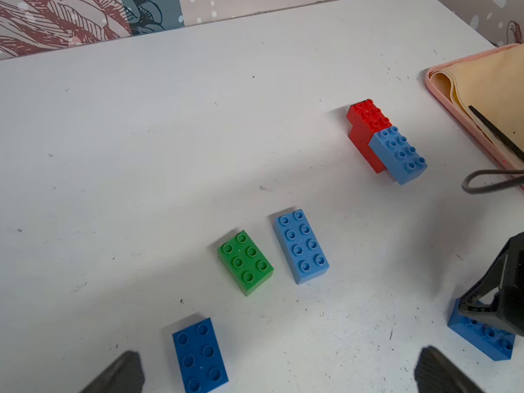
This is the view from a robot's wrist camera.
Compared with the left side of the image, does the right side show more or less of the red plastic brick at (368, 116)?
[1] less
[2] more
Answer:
2
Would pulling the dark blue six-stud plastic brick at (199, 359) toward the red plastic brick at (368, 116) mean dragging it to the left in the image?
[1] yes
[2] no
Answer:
2
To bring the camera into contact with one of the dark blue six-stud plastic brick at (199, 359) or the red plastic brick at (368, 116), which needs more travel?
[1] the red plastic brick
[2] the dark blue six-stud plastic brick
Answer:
1
